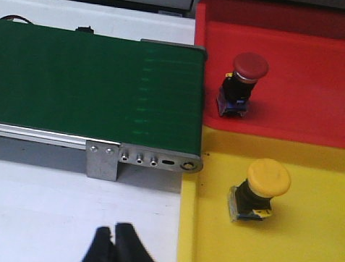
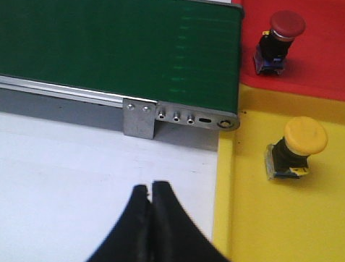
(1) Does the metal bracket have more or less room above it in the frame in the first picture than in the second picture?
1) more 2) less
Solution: 1) more
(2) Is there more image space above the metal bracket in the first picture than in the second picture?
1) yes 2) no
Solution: 1) yes
